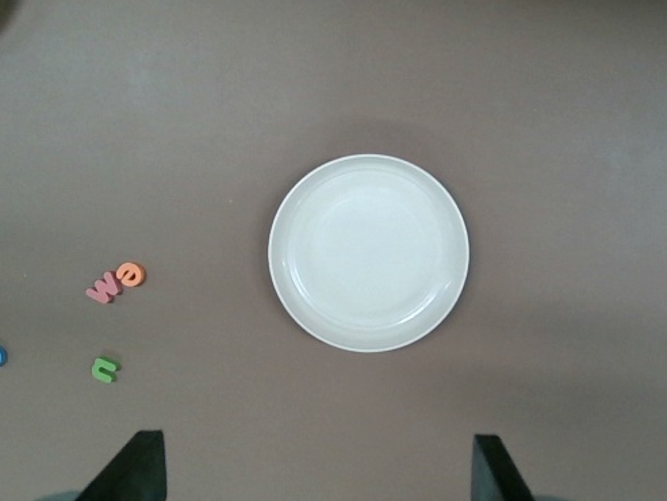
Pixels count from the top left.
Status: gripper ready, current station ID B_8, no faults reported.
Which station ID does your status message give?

The status message gives station ID B_8.

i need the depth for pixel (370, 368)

~22.0 inches

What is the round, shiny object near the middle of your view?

It is a white plate.

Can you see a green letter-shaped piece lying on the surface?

Yes, there is a green letter-shaped piece on the left side of the view.

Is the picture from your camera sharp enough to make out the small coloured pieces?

Yes, the image is clear enough to make out the small coloured pieces.

